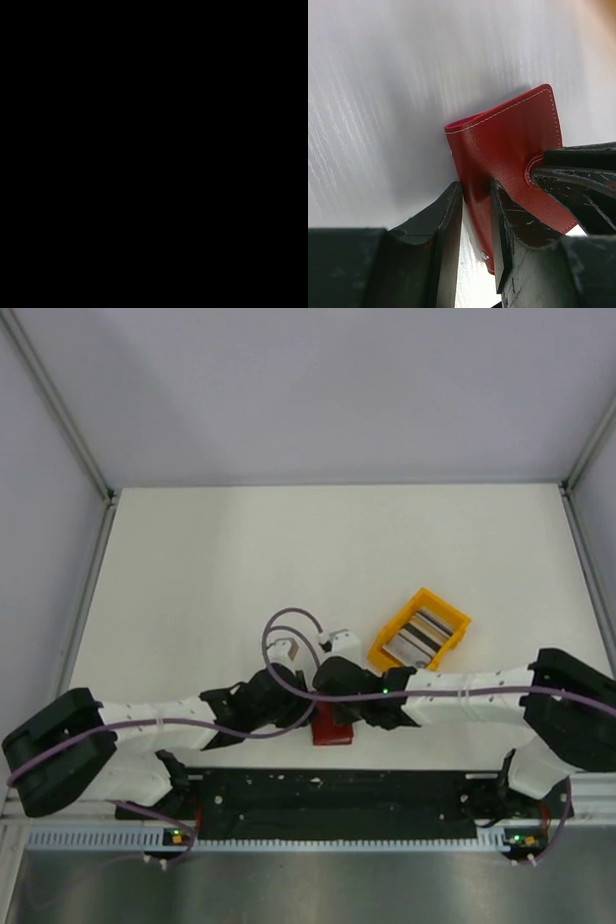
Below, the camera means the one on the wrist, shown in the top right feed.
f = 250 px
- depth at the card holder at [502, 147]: 14 centimeters.
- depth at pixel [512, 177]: 15 centimeters.
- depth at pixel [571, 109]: 18 centimeters.
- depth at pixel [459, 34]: 13 centimeters.
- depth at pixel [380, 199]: 13 centimeters.
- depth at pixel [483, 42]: 14 centimeters.
